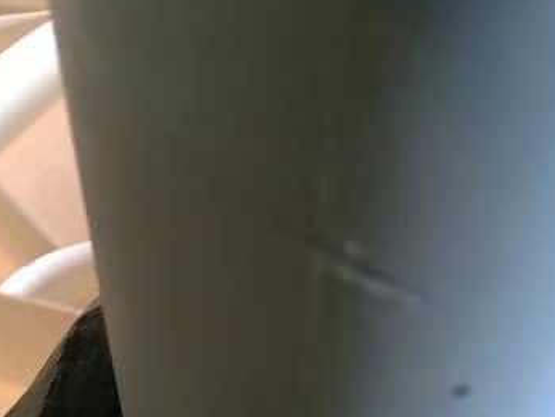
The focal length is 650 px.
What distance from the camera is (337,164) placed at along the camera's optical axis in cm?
4.6

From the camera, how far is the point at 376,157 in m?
0.04

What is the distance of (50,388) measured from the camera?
0.06m

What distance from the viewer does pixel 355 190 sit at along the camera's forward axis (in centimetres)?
4.6

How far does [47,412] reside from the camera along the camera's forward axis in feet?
0.20

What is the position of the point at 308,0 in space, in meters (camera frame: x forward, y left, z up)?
(0.042, -0.002, 0.013)

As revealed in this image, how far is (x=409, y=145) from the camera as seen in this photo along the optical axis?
45 mm

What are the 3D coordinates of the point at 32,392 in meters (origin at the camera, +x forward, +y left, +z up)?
(0.065, 0.025, -0.019)

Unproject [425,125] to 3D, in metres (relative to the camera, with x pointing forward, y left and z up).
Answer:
(0.044, -0.010, 0.005)

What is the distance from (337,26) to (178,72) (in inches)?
0.47

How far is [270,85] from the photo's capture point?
0.04m

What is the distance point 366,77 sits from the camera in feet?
0.14

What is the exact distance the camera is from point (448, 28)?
0.04 metres

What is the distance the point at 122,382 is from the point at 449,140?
0.04m
